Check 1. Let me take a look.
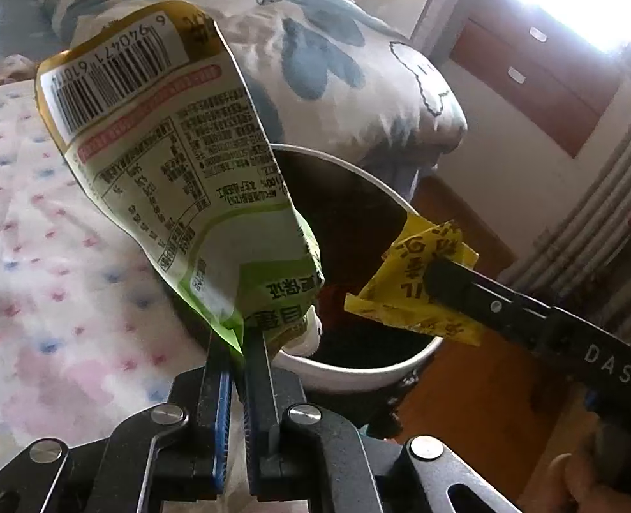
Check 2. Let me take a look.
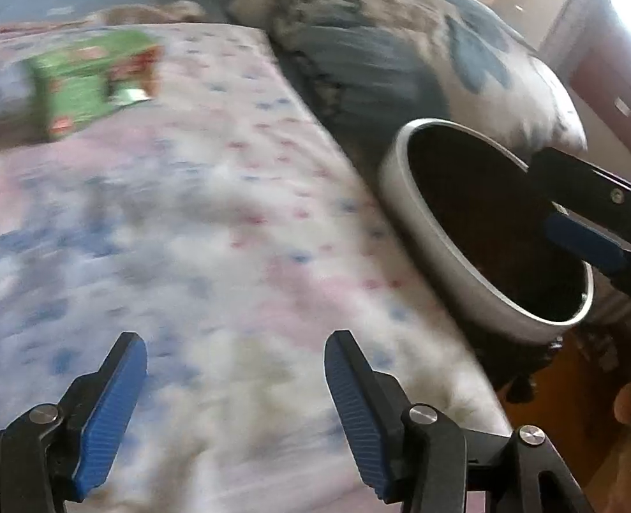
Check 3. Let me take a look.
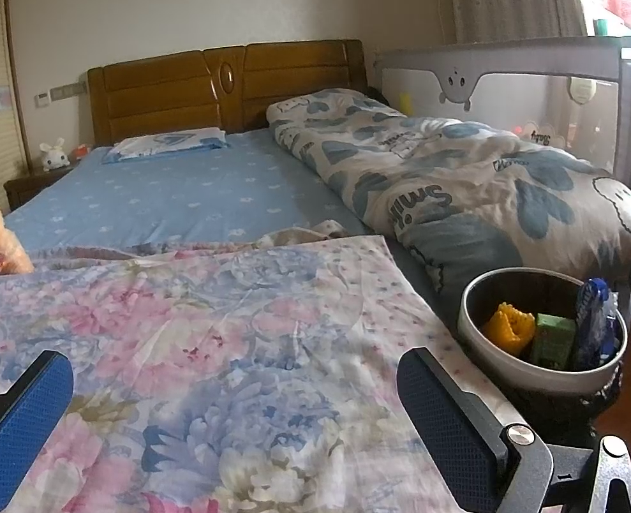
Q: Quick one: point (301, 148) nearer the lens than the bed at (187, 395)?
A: No
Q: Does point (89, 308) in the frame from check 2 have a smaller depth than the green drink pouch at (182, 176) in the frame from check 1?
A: No
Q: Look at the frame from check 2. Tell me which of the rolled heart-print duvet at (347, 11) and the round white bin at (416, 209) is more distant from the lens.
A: rolled heart-print duvet
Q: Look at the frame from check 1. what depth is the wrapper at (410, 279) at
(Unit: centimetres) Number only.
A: 17.4
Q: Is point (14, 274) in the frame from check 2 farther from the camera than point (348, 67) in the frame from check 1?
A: No
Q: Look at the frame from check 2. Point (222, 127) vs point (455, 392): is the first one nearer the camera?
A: No
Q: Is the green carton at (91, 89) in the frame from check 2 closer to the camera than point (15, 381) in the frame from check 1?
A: No
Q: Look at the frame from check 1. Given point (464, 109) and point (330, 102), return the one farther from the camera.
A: point (464, 109)
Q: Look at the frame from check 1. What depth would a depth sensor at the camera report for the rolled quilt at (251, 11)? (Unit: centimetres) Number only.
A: 44.7
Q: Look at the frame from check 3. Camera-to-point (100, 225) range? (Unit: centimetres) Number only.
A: 96.5
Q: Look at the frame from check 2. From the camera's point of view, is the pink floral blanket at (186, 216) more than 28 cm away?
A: No
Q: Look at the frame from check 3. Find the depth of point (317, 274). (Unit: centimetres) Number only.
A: 50.8
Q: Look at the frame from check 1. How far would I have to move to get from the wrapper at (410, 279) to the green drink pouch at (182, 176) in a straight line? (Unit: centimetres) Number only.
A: 11.7
